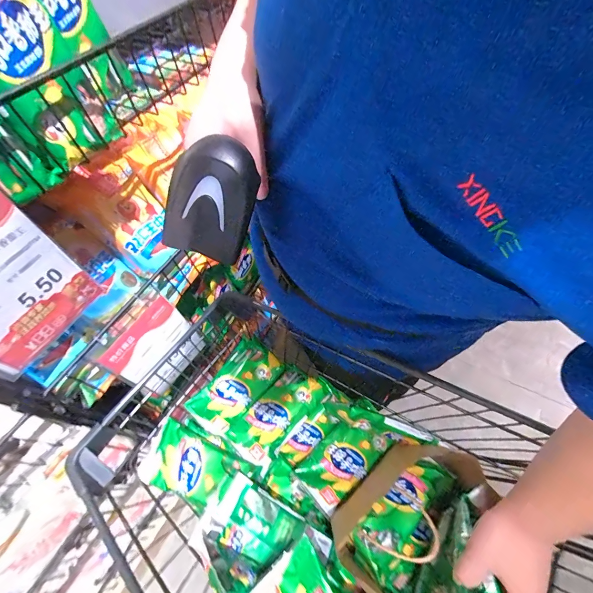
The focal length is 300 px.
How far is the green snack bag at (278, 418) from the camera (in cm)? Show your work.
Opposite edges: (315, 378), (240, 457)
True size ≈ 21.5 cm
Apparent size = √((315 - 240)² + (457 - 378)²) = 109 px
Distance from the camera = focal length · true size / apparent size = 300 · 21.5 / 109 = 59.2 cm
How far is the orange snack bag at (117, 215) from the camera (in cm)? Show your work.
Opposite edges: (69, 175), (173, 254)
True size ≈ 22.1 cm
Apparent size = √((173 - 69)² + (254 - 175)²) = 131 px
Distance from the camera = focal length · true size / apparent size = 300 · 22.1 / 131 = 50.6 cm
